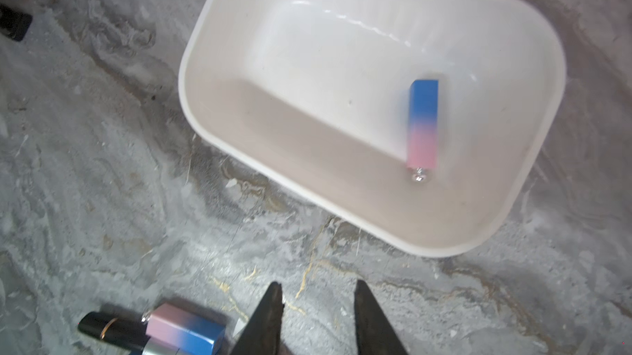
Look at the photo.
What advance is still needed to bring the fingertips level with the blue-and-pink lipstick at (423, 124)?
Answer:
12.4 centimeters.
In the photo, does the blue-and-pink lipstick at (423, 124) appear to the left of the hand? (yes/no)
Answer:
No.
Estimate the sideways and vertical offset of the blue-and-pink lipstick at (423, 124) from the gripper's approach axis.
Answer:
Right: 8.5 centimeters; up: 2.8 centimeters.
